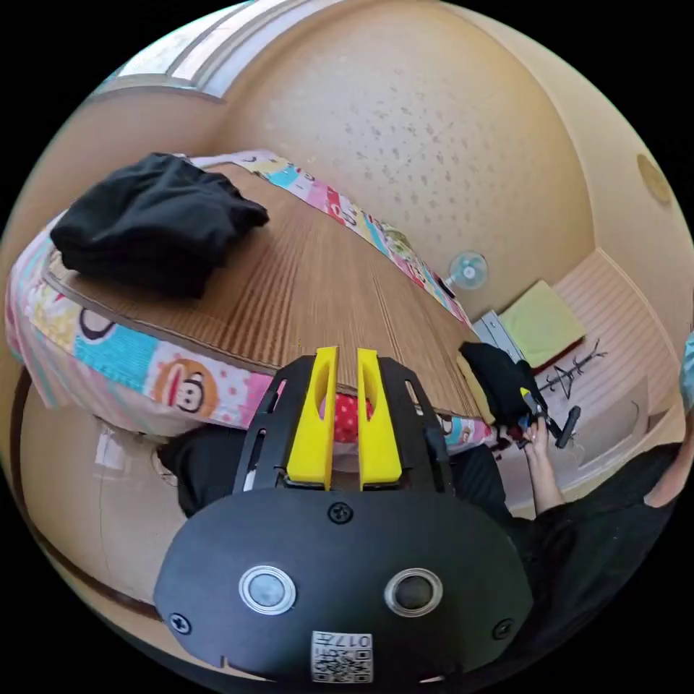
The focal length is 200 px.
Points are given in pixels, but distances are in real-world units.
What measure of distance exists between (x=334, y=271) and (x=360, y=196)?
1.37m

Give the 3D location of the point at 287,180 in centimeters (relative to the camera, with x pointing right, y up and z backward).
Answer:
(-35.3, 99.2, -88.3)

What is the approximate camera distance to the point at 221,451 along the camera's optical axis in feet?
0.76

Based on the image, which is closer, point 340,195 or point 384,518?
point 384,518

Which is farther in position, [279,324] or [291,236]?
[291,236]

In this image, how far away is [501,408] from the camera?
0.72m

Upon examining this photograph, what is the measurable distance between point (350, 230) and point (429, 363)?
0.77 m

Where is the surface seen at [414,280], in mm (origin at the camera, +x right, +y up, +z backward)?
(419, 471, -1218)

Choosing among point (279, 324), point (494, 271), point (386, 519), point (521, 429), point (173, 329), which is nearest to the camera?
point (386, 519)

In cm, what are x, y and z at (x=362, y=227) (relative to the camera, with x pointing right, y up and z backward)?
(8.7, 81.1, -116.3)

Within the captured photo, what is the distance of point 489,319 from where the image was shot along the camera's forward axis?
2.38 metres

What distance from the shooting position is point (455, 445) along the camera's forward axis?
0.59 metres

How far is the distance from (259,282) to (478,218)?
2.18 metres

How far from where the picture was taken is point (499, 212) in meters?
1.39

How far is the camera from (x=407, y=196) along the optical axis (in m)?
1.41

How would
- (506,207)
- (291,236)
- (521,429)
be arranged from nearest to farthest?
(291,236) → (521,429) → (506,207)

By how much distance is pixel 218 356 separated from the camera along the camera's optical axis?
0.24m

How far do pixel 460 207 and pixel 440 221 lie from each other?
0.25m

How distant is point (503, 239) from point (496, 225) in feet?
0.70

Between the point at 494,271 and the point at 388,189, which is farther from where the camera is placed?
the point at 494,271

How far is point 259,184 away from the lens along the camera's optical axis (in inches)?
25.25

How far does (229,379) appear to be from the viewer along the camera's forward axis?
9.57 inches

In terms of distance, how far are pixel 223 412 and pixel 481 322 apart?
119.81 inches
